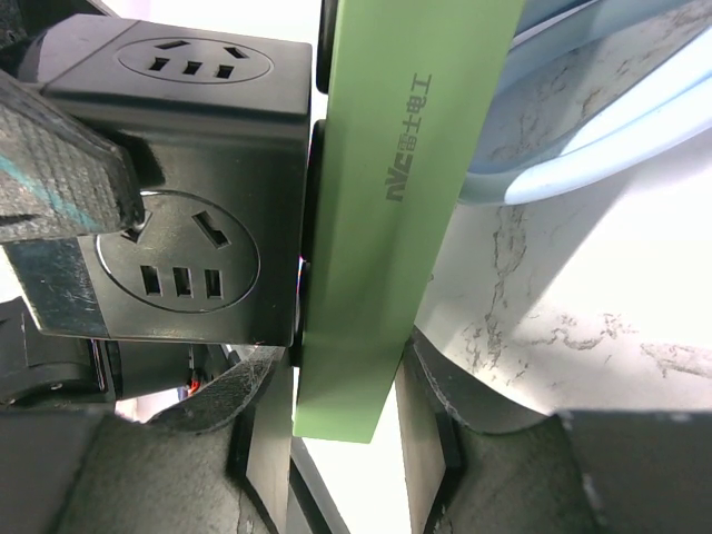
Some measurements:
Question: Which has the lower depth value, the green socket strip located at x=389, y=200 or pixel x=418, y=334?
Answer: The green socket strip located at x=389, y=200

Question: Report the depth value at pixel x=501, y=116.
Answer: ~12.7 centimetres

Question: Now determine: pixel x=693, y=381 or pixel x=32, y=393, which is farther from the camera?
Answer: Pixel x=32, y=393

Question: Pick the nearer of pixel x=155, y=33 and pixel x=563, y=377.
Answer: Pixel x=155, y=33

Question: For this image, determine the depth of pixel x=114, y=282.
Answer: ~8.8 centimetres

